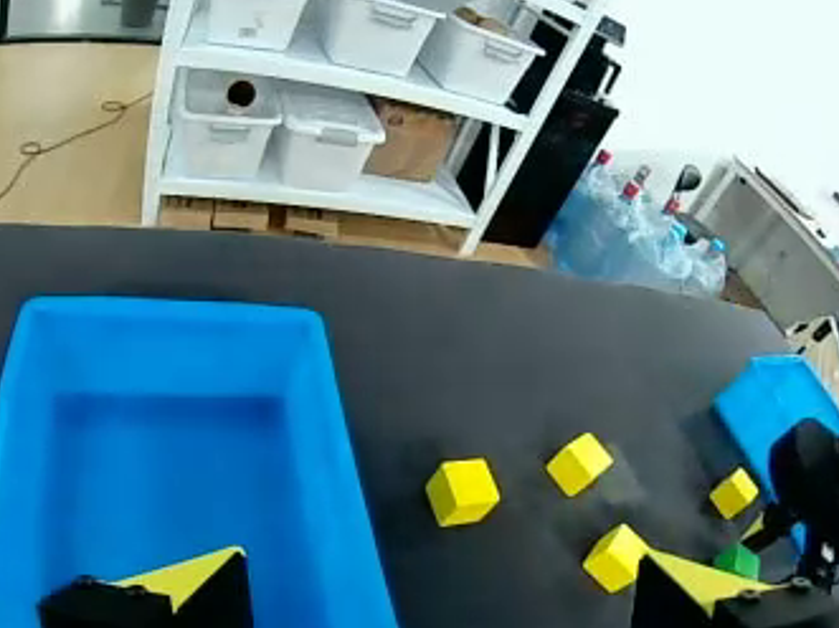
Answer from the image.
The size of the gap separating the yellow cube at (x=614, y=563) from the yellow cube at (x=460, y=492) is 78 millimeters.
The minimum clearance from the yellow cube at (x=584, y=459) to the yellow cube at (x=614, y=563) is 40 millimeters.
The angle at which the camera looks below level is 38°.
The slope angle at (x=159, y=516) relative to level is 0°.
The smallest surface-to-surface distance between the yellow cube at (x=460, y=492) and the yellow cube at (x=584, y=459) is 71 millimeters.
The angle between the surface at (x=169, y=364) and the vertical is 3°.
